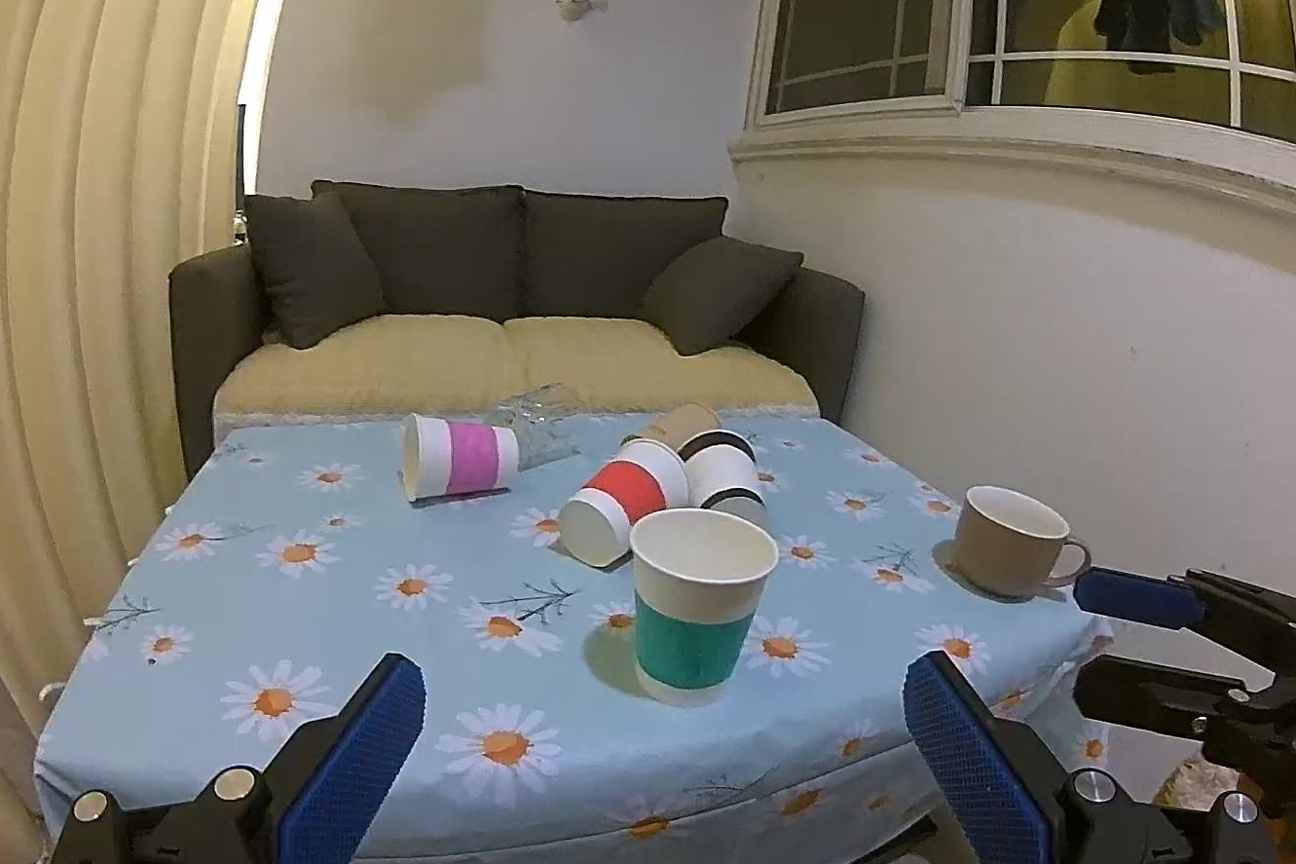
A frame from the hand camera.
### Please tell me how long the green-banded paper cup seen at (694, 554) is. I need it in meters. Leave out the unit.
0.105

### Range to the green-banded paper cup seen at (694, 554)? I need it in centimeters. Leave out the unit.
30.7

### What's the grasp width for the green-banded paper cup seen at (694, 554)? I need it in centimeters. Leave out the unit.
5.9

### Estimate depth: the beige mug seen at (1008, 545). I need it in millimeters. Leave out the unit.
425

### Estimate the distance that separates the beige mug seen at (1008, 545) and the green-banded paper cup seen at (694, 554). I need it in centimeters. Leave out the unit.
28.3

